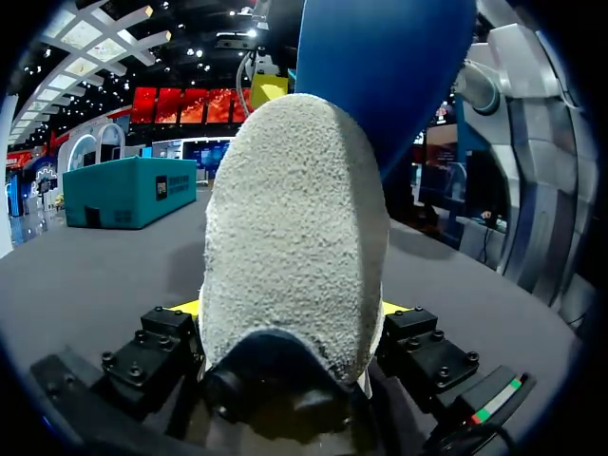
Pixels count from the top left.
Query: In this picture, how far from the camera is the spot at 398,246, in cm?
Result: Depth: 31.7 centimeters.
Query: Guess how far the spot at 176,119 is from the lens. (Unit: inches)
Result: Depth: 165.2 inches.
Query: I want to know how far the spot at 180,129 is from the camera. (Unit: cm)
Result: The spot at 180,129 sits about 435.6 centimeters away.
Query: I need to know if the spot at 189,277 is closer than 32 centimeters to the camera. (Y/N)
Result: Y
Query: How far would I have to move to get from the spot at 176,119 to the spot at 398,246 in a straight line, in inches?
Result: I get 237.2 inches.
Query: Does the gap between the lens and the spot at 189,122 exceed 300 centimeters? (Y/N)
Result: Y
